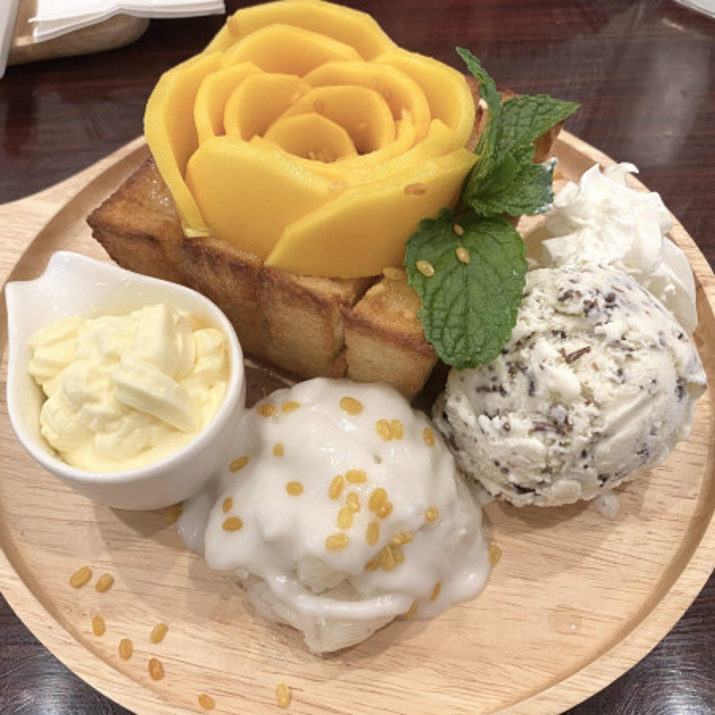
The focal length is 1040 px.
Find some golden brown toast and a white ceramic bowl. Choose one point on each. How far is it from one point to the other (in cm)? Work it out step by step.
Golden brown toast: at (278, 296), depth ≈ 27.7 cm
White ceramic bowl: at (104, 299), depth ≈ 27.4 cm
Difference in the image plane ≈ 4.6 cm
Depth difference = 27.7 - 27.4 = 0.3 cm
Straight-line distance = √(difference in the image plane² + depth difference²) = √(4.6² + 0.3²) = 4.6 cm
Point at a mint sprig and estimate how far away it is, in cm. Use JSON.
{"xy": [482, 232], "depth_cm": 27.2}
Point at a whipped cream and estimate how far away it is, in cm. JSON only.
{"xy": [127, 385], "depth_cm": 24.5}
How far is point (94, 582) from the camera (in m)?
0.276
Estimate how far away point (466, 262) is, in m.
0.267
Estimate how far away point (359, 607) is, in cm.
26.4
